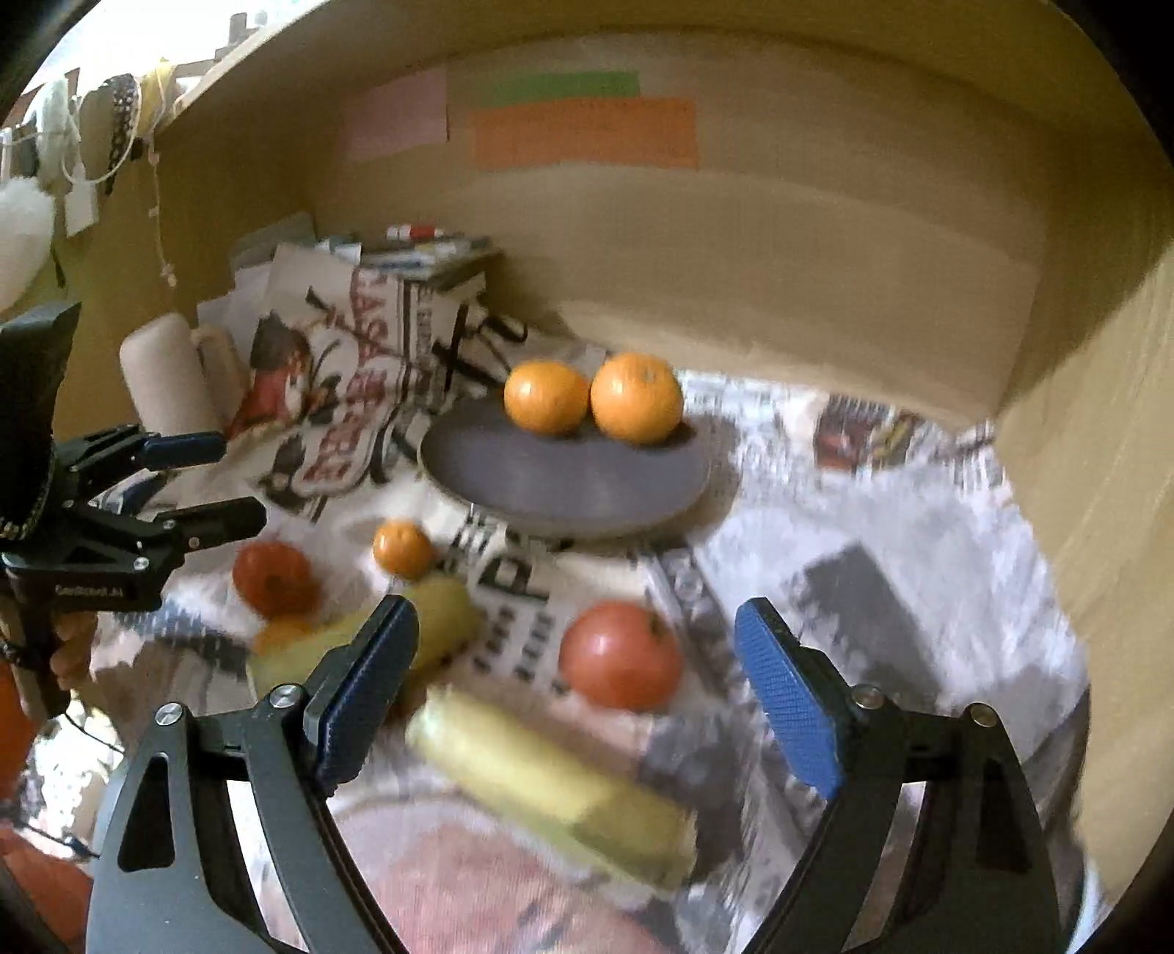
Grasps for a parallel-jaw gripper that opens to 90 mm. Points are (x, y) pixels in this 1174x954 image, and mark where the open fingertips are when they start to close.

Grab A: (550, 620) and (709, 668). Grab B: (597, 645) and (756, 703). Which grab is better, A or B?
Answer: A

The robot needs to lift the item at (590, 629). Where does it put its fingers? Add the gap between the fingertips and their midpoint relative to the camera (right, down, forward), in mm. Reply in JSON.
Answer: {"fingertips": [[607, 594], [637, 769]], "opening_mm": 89, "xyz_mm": [20, 80, 182]}

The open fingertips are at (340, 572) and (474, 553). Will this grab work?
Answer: Yes

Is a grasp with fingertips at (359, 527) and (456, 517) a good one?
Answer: No

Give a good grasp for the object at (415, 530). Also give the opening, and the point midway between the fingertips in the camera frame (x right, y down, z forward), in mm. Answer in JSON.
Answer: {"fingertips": [[354, 566], [459, 550]], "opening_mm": 63, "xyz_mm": [-94, 40, 239]}

